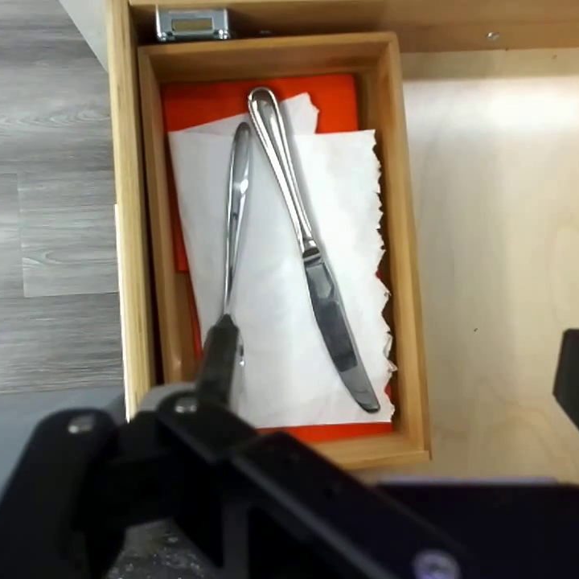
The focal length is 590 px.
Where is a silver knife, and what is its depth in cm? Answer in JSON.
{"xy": [295, 209], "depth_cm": 38.9}
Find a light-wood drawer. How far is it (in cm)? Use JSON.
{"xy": [528, 241], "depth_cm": 42.2}
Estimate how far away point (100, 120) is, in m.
1.10
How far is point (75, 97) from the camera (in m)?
1.09
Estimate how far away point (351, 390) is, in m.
0.39
